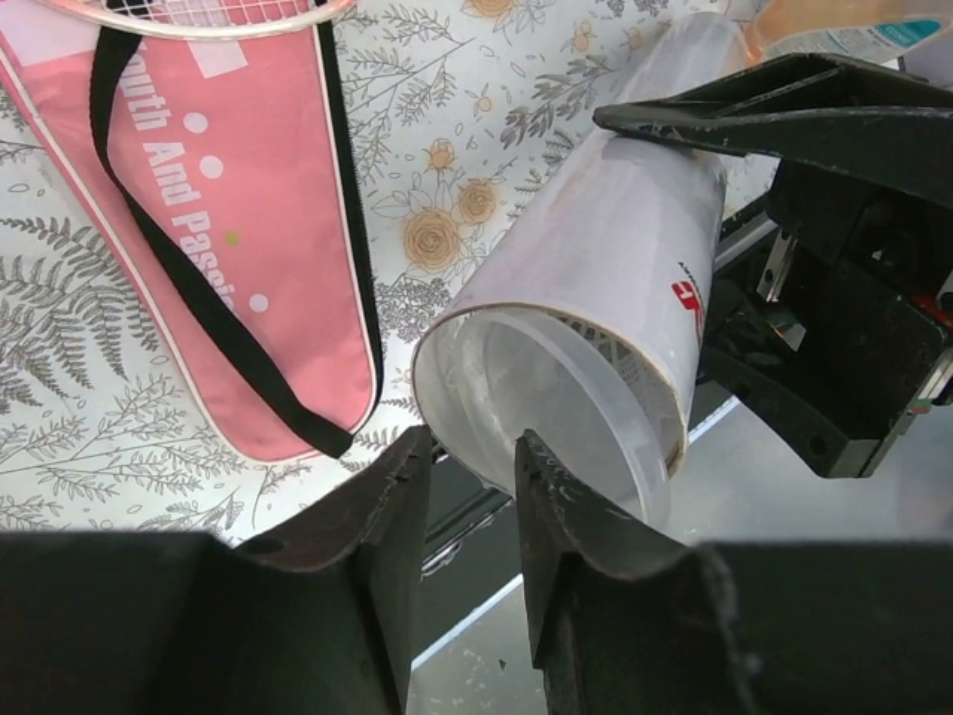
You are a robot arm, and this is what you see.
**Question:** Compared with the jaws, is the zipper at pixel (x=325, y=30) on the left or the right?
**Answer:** Left

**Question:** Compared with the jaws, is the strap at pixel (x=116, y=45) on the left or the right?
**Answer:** Left

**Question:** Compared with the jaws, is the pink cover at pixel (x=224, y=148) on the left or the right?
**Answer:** Left

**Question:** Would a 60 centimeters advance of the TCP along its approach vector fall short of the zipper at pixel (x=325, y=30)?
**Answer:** Nope

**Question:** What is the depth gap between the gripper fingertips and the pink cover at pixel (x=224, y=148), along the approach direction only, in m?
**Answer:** 0.211 meters

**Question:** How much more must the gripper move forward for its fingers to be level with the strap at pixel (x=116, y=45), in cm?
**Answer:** 22.7 centimeters

